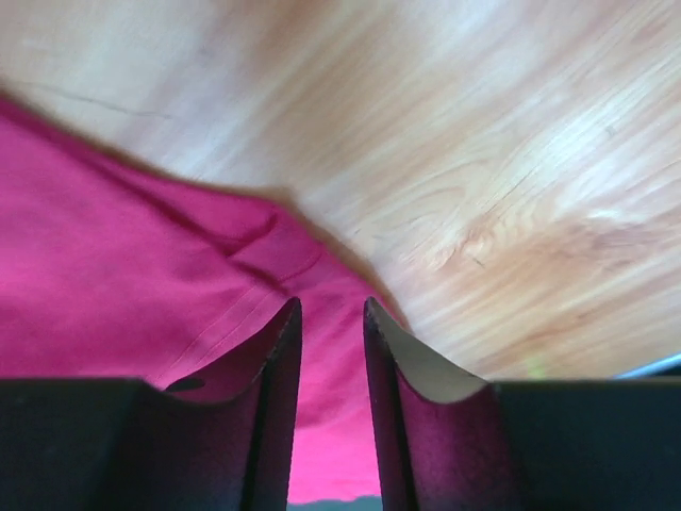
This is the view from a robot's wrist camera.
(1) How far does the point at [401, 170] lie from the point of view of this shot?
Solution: 5.0 inches
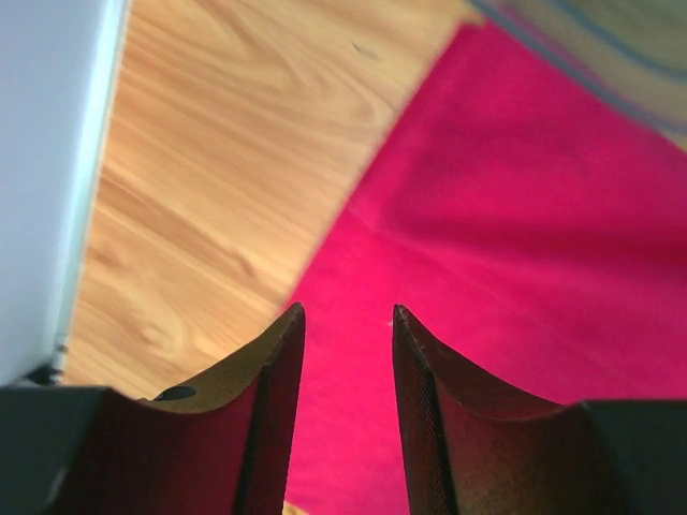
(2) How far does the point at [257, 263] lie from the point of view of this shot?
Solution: 9.8 inches
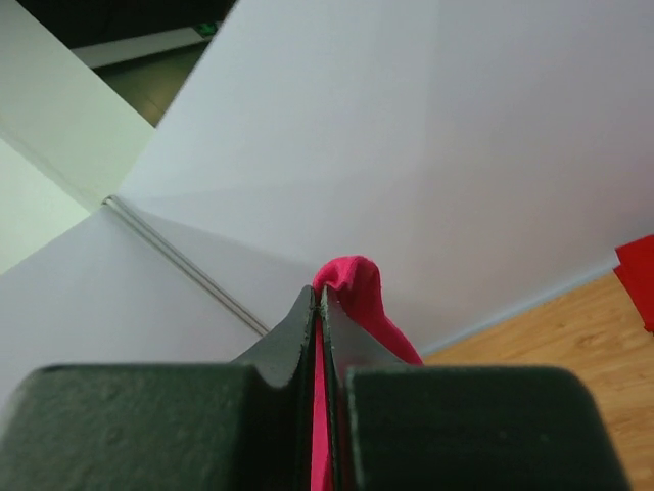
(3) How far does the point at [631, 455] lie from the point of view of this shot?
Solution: 22.8 inches
